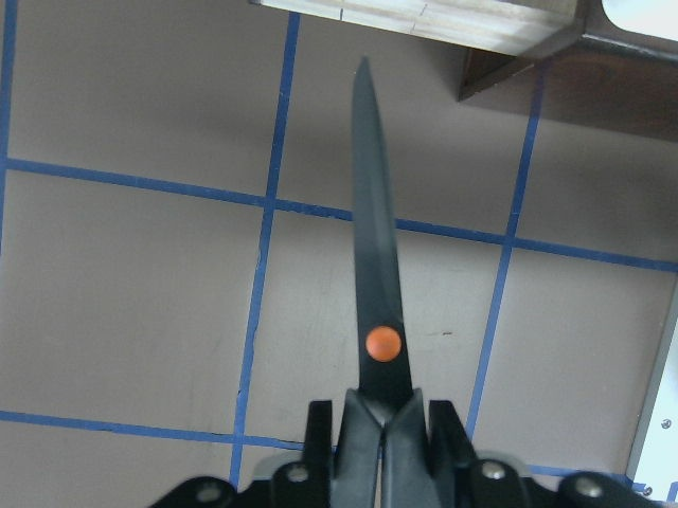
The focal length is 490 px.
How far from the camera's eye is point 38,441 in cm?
47.8

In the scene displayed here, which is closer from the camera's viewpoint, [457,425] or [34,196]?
[457,425]

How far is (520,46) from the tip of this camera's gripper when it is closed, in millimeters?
269

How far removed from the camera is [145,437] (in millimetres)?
487

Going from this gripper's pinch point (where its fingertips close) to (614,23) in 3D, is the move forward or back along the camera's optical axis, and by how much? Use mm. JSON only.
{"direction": "forward", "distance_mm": 93}

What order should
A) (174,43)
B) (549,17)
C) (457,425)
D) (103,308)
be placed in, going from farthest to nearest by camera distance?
(103,308) > (174,43) > (549,17) > (457,425)

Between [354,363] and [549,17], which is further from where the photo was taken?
[354,363]

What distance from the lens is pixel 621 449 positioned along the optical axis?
1.764 feet

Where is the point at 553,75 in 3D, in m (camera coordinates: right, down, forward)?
(0.141, -0.119, 0.328)

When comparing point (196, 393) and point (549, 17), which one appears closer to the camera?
point (549, 17)

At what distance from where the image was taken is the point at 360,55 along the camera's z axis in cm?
44.9

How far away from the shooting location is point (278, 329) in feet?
1.580

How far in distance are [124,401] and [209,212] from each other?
0.205 meters

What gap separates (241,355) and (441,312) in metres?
0.204

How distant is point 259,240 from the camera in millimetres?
466

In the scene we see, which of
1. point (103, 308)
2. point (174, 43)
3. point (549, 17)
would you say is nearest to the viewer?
point (549, 17)

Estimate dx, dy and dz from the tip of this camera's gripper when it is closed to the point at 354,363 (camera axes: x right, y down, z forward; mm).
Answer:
(-1, 53, 334)

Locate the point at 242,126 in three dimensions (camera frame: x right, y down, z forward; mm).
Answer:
(-93, -116, 449)

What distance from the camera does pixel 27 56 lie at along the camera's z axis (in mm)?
424

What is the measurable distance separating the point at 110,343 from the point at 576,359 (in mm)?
472

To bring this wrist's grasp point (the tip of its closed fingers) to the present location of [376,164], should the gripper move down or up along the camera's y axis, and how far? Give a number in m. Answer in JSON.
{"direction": "up", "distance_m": 0.088}

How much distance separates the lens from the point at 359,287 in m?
0.152

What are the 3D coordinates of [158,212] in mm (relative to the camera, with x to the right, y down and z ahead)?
(-172, -38, 454)

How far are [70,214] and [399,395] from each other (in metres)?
0.410

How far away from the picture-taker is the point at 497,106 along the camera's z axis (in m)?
0.446

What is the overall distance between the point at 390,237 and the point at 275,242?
12.78 inches

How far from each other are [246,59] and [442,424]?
0.392 metres
